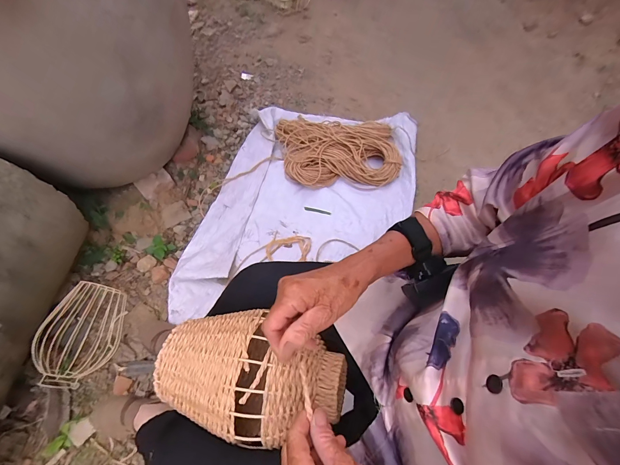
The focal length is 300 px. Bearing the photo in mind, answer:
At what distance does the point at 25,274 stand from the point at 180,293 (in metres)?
0.36

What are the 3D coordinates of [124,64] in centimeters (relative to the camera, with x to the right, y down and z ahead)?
(-45.0, -40.8, 72.1)

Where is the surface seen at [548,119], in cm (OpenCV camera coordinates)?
(112.2, -53.5, 142.2)

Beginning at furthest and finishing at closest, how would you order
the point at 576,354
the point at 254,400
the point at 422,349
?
the point at 254,400 > the point at 422,349 > the point at 576,354

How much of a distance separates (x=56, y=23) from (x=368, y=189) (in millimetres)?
958

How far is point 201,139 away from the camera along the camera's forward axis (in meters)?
1.29

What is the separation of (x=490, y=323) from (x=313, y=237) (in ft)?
2.68

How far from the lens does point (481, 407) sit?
0.692ft

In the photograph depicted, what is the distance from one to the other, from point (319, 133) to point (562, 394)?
119.9cm

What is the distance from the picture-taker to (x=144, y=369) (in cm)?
80.9

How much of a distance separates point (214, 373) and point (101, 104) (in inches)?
29.59

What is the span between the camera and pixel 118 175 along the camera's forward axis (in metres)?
1.03

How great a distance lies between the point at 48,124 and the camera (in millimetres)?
738

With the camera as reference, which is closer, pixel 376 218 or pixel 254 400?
pixel 254 400

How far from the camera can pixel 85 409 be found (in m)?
0.77

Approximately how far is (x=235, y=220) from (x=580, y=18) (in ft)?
6.58

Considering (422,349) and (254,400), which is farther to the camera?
(254,400)

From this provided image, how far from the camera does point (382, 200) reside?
44.41 inches

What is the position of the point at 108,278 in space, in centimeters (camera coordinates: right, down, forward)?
(-65.8, 14.8, 96.9)

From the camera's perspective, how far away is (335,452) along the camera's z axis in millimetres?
261

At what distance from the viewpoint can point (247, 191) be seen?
3.831 ft

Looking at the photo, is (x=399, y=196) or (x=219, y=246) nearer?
(x=219, y=246)

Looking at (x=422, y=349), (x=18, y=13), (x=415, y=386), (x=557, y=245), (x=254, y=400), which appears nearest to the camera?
(x=557, y=245)
